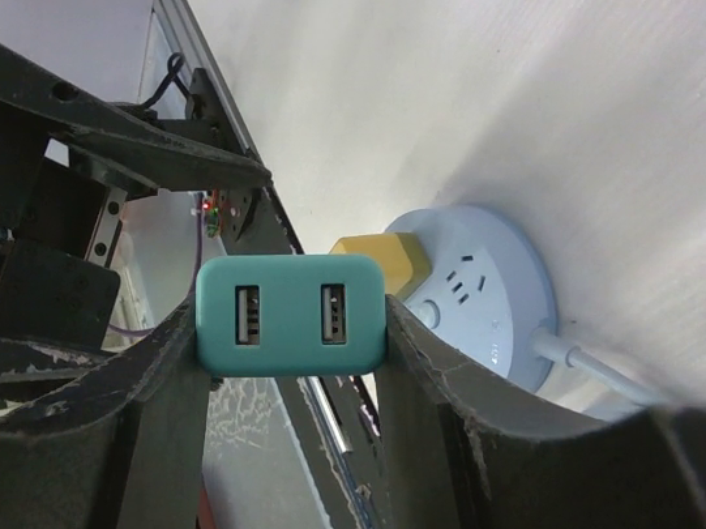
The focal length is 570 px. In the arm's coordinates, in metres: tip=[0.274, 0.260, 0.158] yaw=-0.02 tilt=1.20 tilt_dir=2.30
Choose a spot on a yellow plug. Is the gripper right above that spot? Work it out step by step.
Yellow plug: pixel (396, 250)
Going straight down, the gripper lands at: (622, 255)
Error right in the image ≈ -0.085 m
Error up in the image ≈ -0.006 m
Image right, in the arm's axes = (cos(yaw), sin(yaw)) = (cos(-0.02), sin(-0.02)) = (1.000, -0.020)
Image up, in the arm's axes = (-sin(yaw), cos(yaw)) = (0.020, 1.000)
Move = error right · image right + error up · image up = -0.085 · (1.000, -0.020) + (-0.006) · (0.020, 1.000) = (-0.085, -0.004) m
New position = tip + move = (0.274, 0.260) + (-0.085, -0.004) = (0.189, 0.256) m
Length of the move = √((-0.085)² + (-0.004)²) = 0.085 m
Lined up (within 0.02 m)? 0.085 ≥ 0.02, so no
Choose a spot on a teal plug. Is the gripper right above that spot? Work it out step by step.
Teal plug: pixel (291, 308)
Going straight down, the gripper lands at: (622, 255)
Error right in the image ≈ 0.028 m, ignoring height (the point only appears left of the landing spot because of the viewpoint)
Error up in the image ≈ 0.007 m, ignoring height (the point only appears below the landing spot because of the viewpoint)
Image right, in the arm's axes = (cos(yaw), sin(yaw)) = (cos(-0.02), sin(-0.02)) = (1.000, -0.020)
Image up, in the arm's axes = (-sin(yaw), cos(yaw)) = (0.020, 1.000)
Move = error right · image right + error up · image up = 0.028 · (1.000, -0.020) + 0.007 · (0.020, 1.000) = (0.028, 0.006) m
New position = tip + move = (0.274, 0.260) + (0.028, 0.006) = (0.302, 0.266) m
Length of the move = √(0.028² + 0.006²) = 0.029 m
Lined up (within 0.02 m)? 0.029 ≥ 0.02, so no
